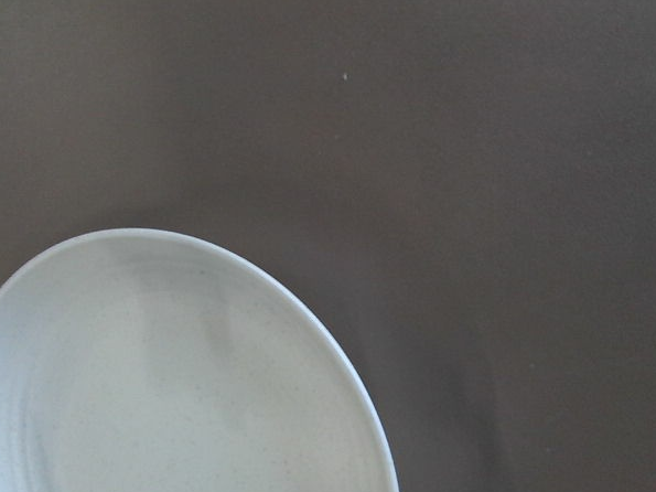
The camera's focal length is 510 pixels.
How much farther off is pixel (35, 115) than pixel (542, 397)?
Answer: Pixel (35, 115) is 64 mm farther back.
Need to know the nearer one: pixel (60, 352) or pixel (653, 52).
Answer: Pixel (653, 52), I think.
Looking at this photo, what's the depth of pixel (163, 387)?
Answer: Depth: 213 mm.
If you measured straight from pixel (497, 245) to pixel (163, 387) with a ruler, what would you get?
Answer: Just about 145 mm.
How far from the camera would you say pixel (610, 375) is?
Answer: About 164 mm.
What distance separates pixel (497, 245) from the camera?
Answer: Its depth is about 174 mm.
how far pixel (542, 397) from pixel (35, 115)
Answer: That's roughly 243 mm.
